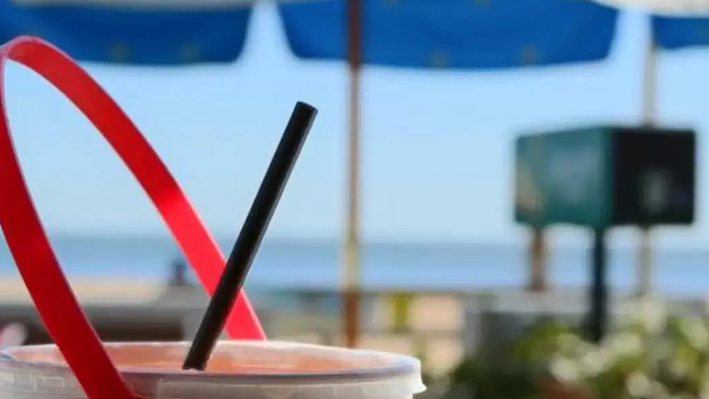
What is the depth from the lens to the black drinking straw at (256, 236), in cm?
92.3
